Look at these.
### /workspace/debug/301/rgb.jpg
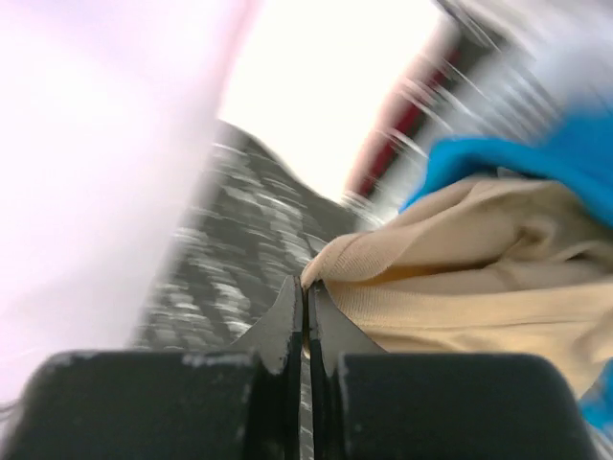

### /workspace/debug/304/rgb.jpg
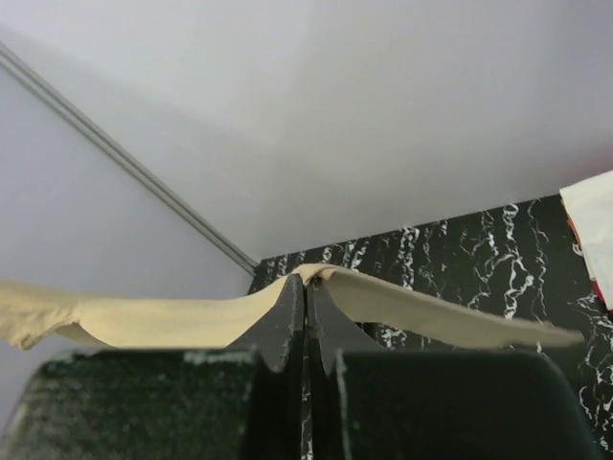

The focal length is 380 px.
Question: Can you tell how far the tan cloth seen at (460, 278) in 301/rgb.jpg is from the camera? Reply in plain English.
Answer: The distance between the lens and the tan cloth seen at (460, 278) in 301/rgb.jpg is 192 millimetres.

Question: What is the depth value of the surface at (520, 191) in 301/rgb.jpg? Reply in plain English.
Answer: The z-distance from the camera to the surface at (520, 191) in 301/rgb.jpg is 216 millimetres.

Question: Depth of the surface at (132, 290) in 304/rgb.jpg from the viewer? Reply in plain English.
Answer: The surface at (132, 290) in 304/rgb.jpg is at a depth of 910 millimetres.

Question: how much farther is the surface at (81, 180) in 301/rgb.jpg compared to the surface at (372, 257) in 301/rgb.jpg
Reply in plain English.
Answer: From the viewpoint, the surface at (81, 180) in 301/rgb.jpg is farther than the surface at (372, 257) in 301/rgb.jpg by approximately 411 millimetres.

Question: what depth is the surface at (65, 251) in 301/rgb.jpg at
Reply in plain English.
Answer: The surface at (65, 251) in 301/rgb.jpg lies at roughly 640 millimetres from the camera.

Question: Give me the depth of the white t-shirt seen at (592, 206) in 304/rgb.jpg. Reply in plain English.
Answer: The depth of the white t-shirt seen at (592, 206) in 304/rgb.jpg is 572 millimetres.

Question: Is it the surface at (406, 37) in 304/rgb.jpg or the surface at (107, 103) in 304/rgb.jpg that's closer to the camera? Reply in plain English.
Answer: Looking at the surface at (406, 37) in 304/rgb.jpg and the surface at (107, 103) in 304/rgb.jpg, what sits nearer the lens is the surface at (406, 37) in 304/rgb.jpg.

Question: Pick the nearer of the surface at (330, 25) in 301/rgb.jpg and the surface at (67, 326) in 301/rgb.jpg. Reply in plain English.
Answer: For the surface at (330, 25) in 301/rgb.jpg versus the surface at (67, 326) in 301/rgb.jpg, closer to the camera is the surface at (330, 25) in 301/rgb.jpg.

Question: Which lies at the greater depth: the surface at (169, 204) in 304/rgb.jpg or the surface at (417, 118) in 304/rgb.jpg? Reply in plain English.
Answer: Measured from the camera, the farther of the surface at (169, 204) in 304/rgb.jpg and the surface at (417, 118) in 304/rgb.jpg is the surface at (169, 204) in 304/rgb.jpg.

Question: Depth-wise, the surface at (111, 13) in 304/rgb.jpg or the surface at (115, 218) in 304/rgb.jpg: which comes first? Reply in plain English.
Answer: Of the surface at (111, 13) in 304/rgb.jpg and the surface at (115, 218) in 304/rgb.jpg, the camera is closer to the surface at (111, 13) in 304/rgb.jpg.

